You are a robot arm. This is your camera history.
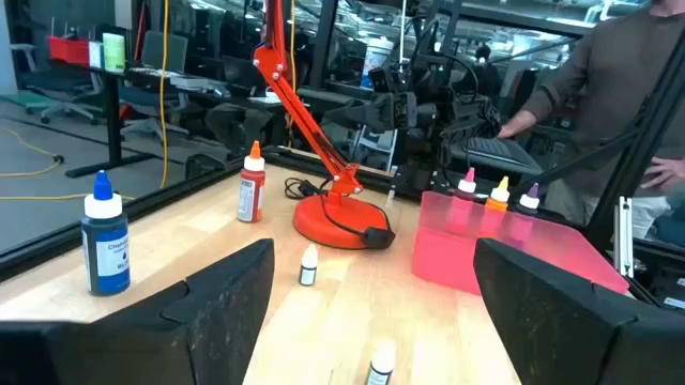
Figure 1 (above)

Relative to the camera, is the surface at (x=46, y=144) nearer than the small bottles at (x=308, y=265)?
no

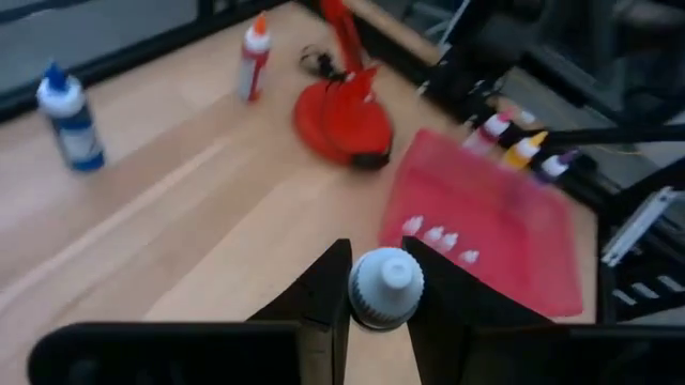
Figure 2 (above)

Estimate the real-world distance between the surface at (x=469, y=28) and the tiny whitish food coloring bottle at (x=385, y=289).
0.92 m

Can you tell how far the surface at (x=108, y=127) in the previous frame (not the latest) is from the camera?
2.61 m

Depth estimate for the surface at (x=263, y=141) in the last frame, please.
0.45 m

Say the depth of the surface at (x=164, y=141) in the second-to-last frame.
3.08 m

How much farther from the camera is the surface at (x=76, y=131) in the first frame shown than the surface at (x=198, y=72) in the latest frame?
2.80 m

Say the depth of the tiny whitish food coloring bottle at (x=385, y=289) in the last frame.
0.07 m

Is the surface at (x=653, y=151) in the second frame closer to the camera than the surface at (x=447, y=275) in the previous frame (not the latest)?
no

